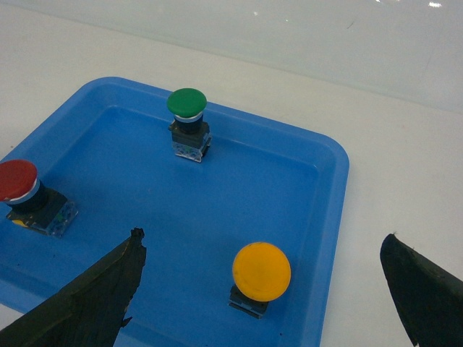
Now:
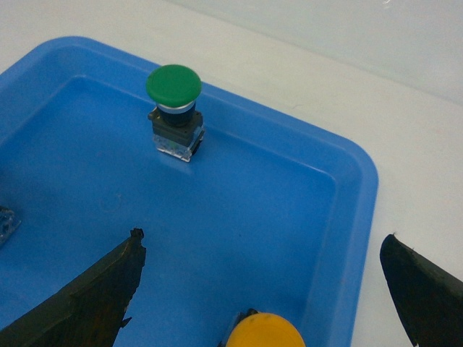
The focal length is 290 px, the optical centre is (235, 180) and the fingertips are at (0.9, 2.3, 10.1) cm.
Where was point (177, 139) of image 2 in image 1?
[191, 143]
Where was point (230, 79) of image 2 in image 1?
[229, 99]
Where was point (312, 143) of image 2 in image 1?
[296, 140]
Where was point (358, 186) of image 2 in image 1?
[333, 170]
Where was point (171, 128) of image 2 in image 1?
[185, 135]
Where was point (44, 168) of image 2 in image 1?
[92, 173]
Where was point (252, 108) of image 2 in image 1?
[247, 118]
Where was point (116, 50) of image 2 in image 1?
[140, 84]
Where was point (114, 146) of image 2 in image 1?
[142, 154]
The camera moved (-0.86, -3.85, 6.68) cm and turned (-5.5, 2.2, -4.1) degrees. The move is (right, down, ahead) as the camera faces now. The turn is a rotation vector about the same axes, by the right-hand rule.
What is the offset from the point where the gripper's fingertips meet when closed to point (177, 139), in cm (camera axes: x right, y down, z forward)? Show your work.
In image 1: (191, 143)
Lens distortion: small
With the camera's turn undone = (191, 143) rotated by (5.5, -2.2, 4.1) degrees = (182, 110)
Disparity in y = 110 − 139 = -29 px
Pixels from centre = 110 − 180 = -70 px
Depth = (focal length × move down − pixels from centre × move ahead) ÷ disparity = (290 × (-3.85) − (-70) × 6.68) ÷ (-29) = (-1116.5 − (-467.6)) ÷ (-29) = -648.9 ÷ (-29) = 22.4 cm
Right of the camera = (x − centre x) × depth ÷ focal length = (177 − 235) × 22.4 ÷ 290 = -4.5 cm
Down from the camera = (y − centre y) × depth ÷ focal length = (139 − 180) × 22.4 ÷ 290 = -3.2 cm
From the fingertips = (right, down, depth) − fingertips = (-4.5, -3.2, 22.4) − (0.9, 2.3, 10.1) = (-5.4, -5.5, 12.3) cm
Would the fingertips close on that exact spot? no
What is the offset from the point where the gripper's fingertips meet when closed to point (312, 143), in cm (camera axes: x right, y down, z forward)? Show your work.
In image 1: (296, 140)
Lens distortion: small
With the camera's turn undone = (296, 140) rotated by (5.5, -2.2, 4.1) degrees = (289, 116)
Disparity in y = 116 − 143 = -27 px
Pixels from centre = 116 − 180 = -64 px
Depth = (focal length × move down − pixels from centre × move ahead) ÷ disparity = (290 × (-3.85) − (-64) × 6.68) ÷ (-27) = (-1116.5 − (-427.52)) ÷ (-27) = -688.98 ÷ (-27) = 25.5 cm
Right of the camera = (x − centre x) × depth ÷ focal length = (312 − 235) × 25.5 ÷ 290 = 6.8 cm
Down from the camera = (y − centre y) × depth ÷ focal length = (143 − 180) × 25.5 ÷ 290 = -3.3 cm
From the fingertips = (right, down, depth) − fingertips = (6.8, -3.3, 25.5) − (0.9, 2.3, 10.1) = (5.9, -5.6, 15.4) cm
Would the fingertips close on that exact spot? no
